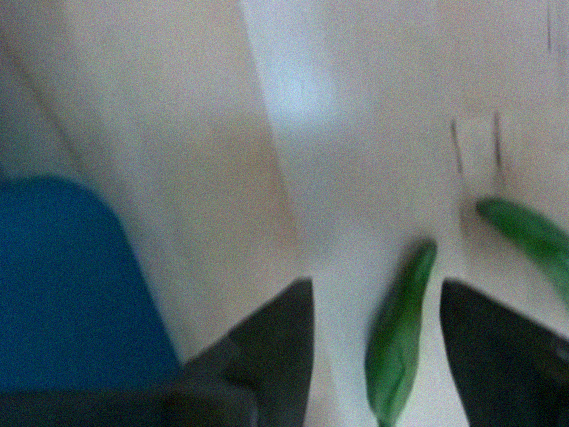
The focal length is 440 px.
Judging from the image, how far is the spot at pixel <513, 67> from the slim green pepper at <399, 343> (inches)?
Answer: 3.0 inches.
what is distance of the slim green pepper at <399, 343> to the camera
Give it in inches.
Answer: 4.6 inches.
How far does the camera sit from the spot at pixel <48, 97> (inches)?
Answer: 4.7 inches.
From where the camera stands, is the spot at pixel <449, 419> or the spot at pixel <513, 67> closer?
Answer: The spot at pixel <513, 67>.
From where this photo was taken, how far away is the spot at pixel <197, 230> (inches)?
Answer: 4.9 inches.
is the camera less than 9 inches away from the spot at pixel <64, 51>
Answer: Yes.
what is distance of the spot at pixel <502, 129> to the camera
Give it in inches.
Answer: 3.9 inches.
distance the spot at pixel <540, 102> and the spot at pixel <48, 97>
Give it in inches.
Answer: 4.8 inches.
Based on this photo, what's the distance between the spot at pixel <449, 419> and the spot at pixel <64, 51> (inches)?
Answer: 5.9 inches.
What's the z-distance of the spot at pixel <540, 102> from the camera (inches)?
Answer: 3.8 inches.
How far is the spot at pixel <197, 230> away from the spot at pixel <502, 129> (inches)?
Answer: 3.3 inches.
